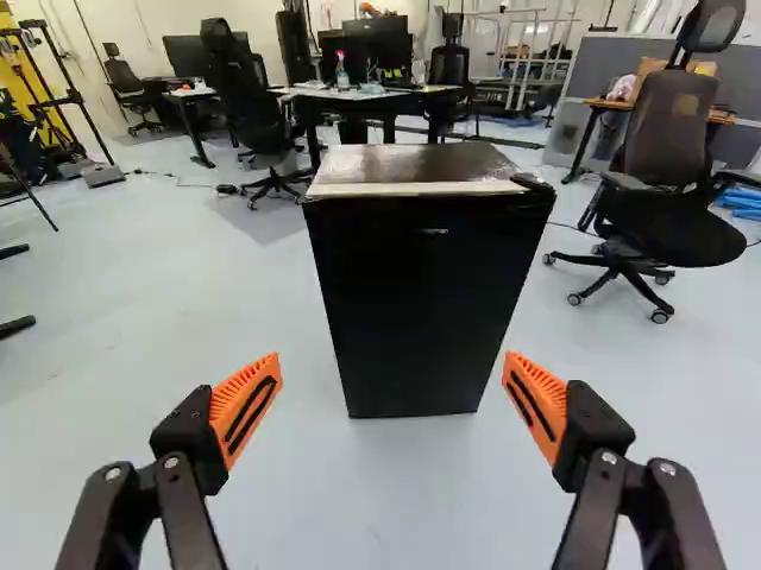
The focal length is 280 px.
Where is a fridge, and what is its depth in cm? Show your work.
Location: (422, 297)
Opposite edges: (320, 281), (524, 279)
Size in pixels = √((524 − 320)² + (281 − 279)²) = 204 px
Real size ≈ 45.9 cm
Depth = focal length × real size ÷ size in pixels = 280 × 45.9 ÷ 204 = 63.0 cm
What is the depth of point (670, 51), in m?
2.10
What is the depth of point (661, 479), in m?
0.10
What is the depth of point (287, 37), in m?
3.67
